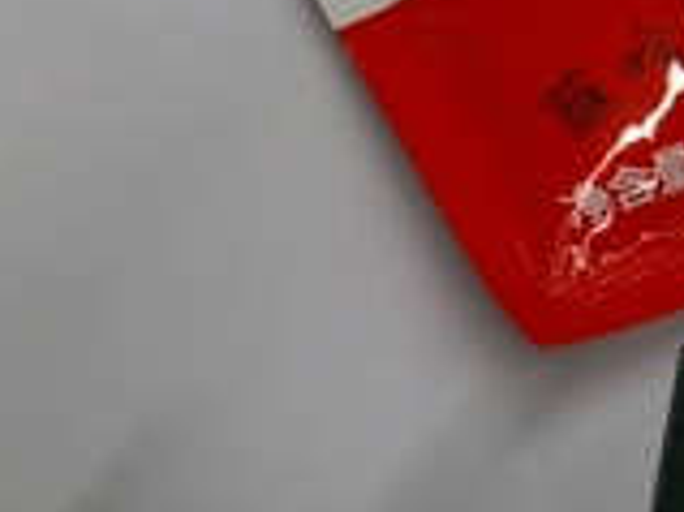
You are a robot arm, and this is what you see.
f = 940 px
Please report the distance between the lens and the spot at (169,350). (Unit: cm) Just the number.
13.4

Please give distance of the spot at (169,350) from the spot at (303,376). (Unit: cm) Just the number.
2.0

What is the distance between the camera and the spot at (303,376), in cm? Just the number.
13.1

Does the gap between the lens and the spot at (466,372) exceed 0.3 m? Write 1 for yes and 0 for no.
0

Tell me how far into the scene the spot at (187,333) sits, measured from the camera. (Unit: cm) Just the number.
13.5

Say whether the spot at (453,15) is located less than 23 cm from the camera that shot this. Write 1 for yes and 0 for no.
1

